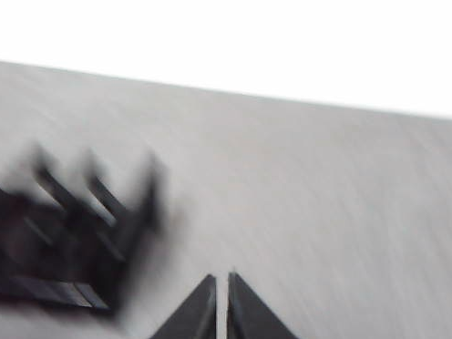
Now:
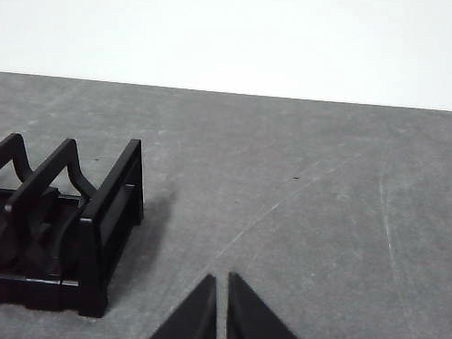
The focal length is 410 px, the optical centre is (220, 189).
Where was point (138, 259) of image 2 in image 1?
[152, 263]
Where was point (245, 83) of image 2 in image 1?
[262, 85]
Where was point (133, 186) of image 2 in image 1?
[150, 195]
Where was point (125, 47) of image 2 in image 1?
[145, 49]
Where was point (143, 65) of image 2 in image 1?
[163, 66]
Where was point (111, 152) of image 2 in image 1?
[130, 155]
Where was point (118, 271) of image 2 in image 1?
[133, 274]
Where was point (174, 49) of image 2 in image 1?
[193, 51]
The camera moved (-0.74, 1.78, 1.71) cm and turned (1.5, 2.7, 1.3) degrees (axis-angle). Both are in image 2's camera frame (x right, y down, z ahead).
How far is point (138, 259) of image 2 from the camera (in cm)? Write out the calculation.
In image 1: (152, 263)
Lens distortion: small
With the camera's turn undone = (152, 263) rotated by (-1.5, -2.7, -1.3) degrees = (133, 277)
Parallax in y = 277 − 259 = 18 px
Pixels from centre = 277 − 189 = 88 px
Depth = (focal length × move down − pixels from centre × move ahead) ÷ parallax = (410 × 1.78 − 88 × 1.71) ÷ 18 = (729.8 − 150.48) ÷ 18 = 579.32 ÷ 18 = 32.2 cm
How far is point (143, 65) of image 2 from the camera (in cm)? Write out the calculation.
In image 1: (163, 66)
Lens distortion: small
With the camera's turn undone = (163, 66) rotated by (-1.5, -2.7, -1.3) degrees = (141, 78)
Parallax in y = 78 − 65 = 13 px
Pixels from centre = 78 − 189 = -111 px
Depth = (focal length × move down − pixels from centre × move ahead) ÷ parallax = (410 × 1.78 − (-111) × 1.71) ÷ 13 = (729.8 − (-189.81)) ÷ 13 = 919.61 ÷ 13 = 70.7 cm
